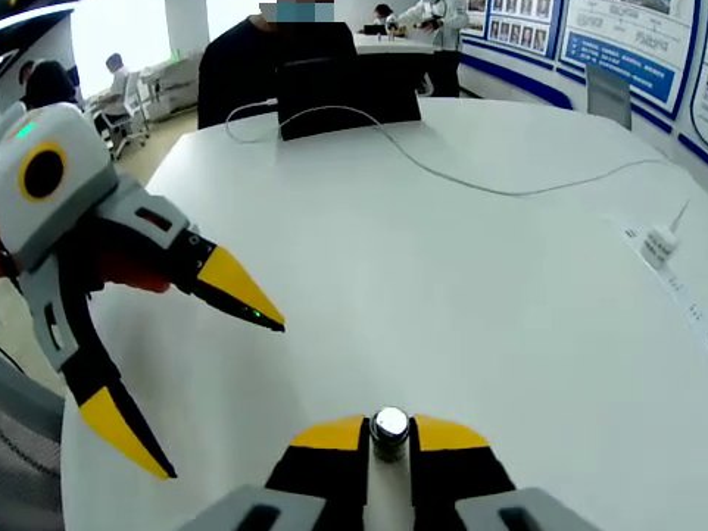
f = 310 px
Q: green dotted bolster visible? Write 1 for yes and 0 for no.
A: 0
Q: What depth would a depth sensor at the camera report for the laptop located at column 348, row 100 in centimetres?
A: 42.2 cm.
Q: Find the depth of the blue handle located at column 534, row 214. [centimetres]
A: I don't see the blue handle anywhere in the frame.
